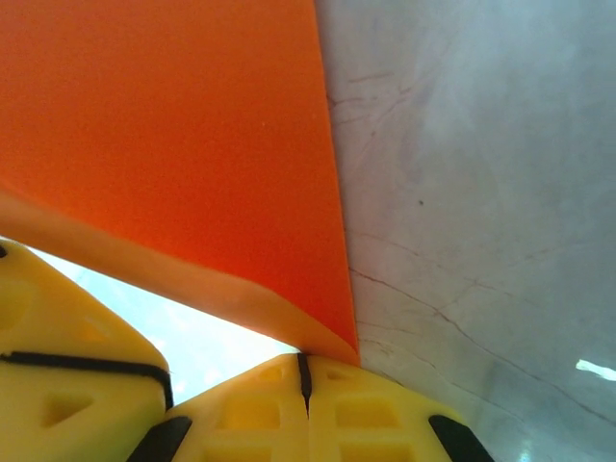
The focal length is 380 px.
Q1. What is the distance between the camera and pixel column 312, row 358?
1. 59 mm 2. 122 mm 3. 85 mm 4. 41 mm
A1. 3

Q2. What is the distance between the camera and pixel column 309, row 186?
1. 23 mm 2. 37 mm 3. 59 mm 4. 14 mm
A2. 3

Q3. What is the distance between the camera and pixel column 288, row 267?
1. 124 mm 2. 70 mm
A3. 2

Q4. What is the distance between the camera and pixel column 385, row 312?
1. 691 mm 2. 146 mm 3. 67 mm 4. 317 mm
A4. 3

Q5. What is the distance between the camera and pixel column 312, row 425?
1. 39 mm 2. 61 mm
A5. 2

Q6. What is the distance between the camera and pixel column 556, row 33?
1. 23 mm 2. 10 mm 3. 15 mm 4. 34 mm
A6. 4

